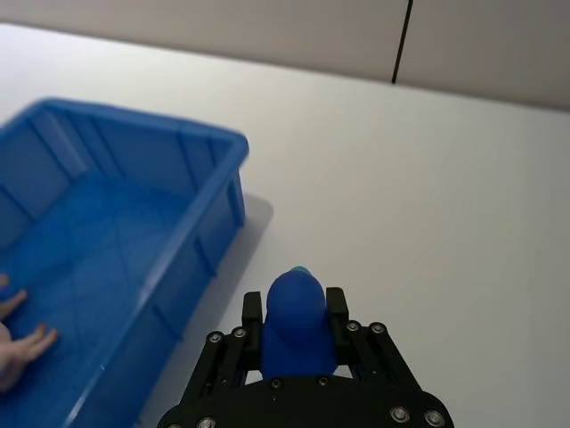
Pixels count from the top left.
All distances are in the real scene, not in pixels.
### Could you work out the distance between pixel (267, 259) and pixel (409, 188)? Round it.
approx 14cm

### Which object has the greater depth, pixel (97, 56) or pixel (427, 174)?
Pixel (97, 56), it's more distant.

### What depth would a depth sensor at the camera report for pixel (487, 249)? Round it.
The depth is 26cm.

### Tell me the distance from the camera to pixel (561, 86). Round it.
About 34cm from the camera.

